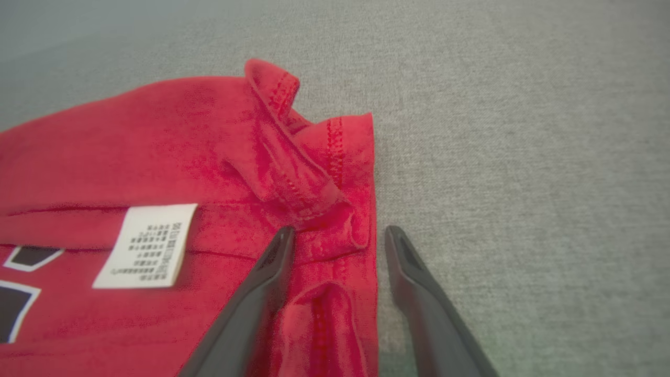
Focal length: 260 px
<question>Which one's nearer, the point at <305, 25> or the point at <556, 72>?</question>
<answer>the point at <556, 72></answer>
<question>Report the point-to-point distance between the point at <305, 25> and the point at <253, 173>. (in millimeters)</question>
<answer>152 mm</answer>
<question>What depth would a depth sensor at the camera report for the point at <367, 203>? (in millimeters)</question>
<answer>100 mm</answer>
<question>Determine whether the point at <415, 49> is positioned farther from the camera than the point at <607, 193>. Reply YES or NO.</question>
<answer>YES</answer>
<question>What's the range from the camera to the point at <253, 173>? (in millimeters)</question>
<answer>92 mm</answer>
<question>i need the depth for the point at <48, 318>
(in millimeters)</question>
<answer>95 mm</answer>
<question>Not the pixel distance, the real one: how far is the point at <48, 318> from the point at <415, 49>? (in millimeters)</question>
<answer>216 mm</answer>
